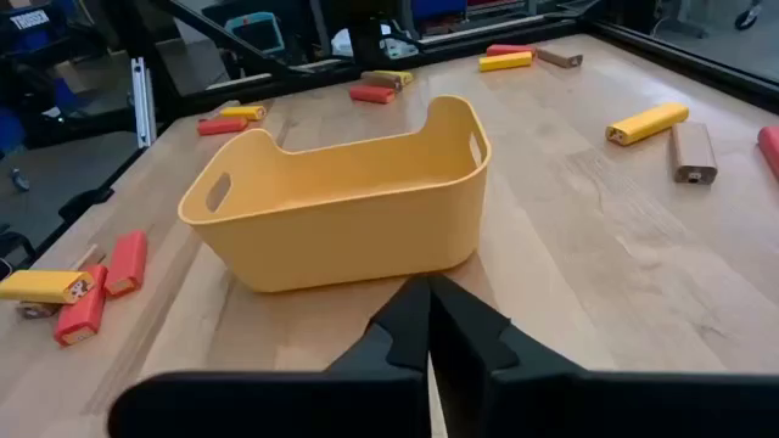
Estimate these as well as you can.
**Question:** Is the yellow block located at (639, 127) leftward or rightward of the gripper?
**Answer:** Right.

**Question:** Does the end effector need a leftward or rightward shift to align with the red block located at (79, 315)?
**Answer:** Left.

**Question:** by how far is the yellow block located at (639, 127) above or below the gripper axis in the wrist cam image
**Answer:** Up 1.1 cm.

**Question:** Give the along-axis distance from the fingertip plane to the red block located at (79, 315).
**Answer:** 14.7 cm.

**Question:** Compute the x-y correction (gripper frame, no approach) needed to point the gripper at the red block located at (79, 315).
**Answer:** Left 24.1 cm / down 11.1 cm.

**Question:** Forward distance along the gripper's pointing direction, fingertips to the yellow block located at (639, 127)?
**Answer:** 26.2 cm.

